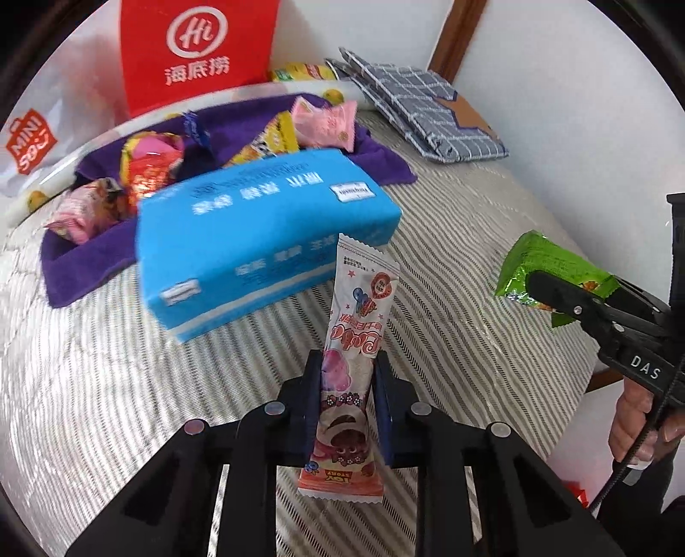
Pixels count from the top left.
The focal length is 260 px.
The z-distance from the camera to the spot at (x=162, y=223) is eleven centimetres.
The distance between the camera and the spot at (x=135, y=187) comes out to fifteen centimetres.
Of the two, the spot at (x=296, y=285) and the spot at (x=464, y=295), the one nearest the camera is the spot at (x=296, y=285).
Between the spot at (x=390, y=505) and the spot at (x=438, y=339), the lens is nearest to the spot at (x=390, y=505).
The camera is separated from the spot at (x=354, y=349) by eleven centimetres.
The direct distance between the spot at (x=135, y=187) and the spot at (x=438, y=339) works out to twenty-seven centimetres.
